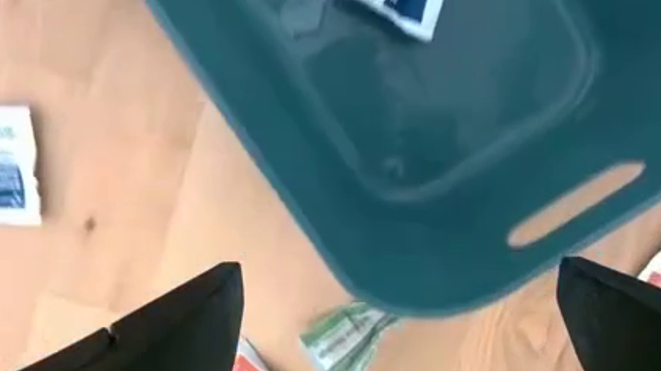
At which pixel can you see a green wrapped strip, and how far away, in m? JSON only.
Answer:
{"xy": [345, 340], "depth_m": 0.225}

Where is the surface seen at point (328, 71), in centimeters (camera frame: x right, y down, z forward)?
(-0.1, -4.6, 20.6)

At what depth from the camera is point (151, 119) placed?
0.211 meters

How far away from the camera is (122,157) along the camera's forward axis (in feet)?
0.700

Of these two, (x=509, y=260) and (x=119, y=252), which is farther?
(x=119, y=252)

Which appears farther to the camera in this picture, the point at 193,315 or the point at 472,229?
the point at 472,229

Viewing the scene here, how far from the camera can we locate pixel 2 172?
21.4 cm

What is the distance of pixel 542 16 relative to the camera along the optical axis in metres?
0.200

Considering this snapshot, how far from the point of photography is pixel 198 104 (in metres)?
0.209

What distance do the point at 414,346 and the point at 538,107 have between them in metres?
0.117

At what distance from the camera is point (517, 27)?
7.92 inches

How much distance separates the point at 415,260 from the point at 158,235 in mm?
111

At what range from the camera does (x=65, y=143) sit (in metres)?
0.213

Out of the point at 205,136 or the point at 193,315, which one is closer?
the point at 193,315

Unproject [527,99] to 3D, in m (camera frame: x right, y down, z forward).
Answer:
(0.081, -0.035, 0.206)

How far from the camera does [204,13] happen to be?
0.172m

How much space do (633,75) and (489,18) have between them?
0.193ft

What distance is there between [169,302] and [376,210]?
134 mm
